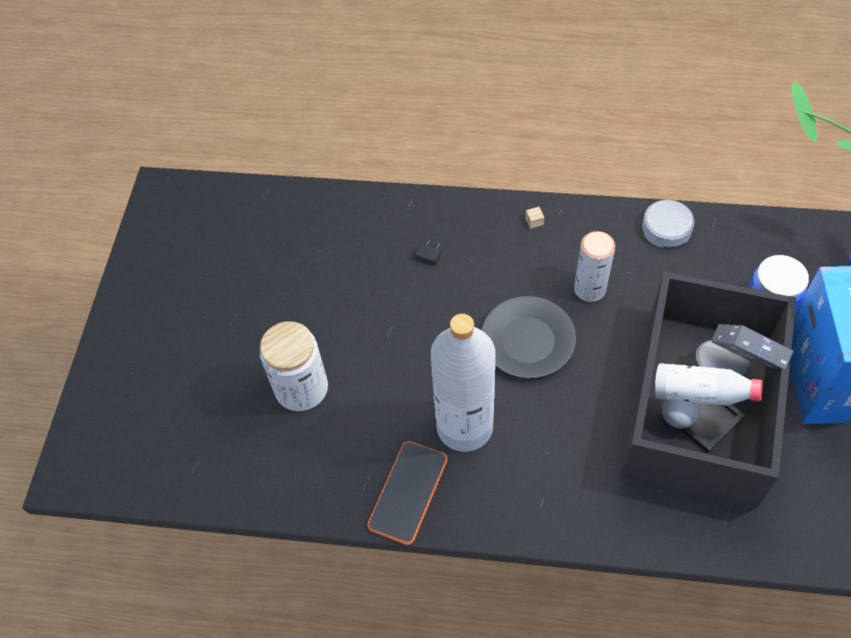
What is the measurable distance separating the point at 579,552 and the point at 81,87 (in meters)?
2.128

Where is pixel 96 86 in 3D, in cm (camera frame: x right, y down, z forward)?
(-96.1, -67.9, 280.6)

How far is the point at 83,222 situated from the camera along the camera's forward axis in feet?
8.357

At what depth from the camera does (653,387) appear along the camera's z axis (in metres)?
1.521

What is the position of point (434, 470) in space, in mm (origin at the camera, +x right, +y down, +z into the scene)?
(14, 231, 1460)

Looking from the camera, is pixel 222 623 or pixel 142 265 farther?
pixel 222 623

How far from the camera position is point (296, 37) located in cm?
287.3

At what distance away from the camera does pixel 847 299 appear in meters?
1.359

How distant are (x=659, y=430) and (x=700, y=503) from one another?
0.127 meters

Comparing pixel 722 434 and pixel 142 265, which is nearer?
pixel 722 434

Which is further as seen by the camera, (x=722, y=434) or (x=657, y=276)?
(x=657, y=276)

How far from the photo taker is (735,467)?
1323 millimetres

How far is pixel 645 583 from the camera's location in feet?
6.529

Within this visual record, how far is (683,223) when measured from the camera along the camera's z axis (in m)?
1.643

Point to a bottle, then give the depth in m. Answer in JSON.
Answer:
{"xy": [464, 385], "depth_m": 1.291}

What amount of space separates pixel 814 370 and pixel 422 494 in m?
0.609

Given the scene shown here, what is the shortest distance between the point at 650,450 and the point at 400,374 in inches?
16.66

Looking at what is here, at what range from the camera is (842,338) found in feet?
4.354

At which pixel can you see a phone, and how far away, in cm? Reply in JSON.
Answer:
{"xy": [407, 493], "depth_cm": 144.3}
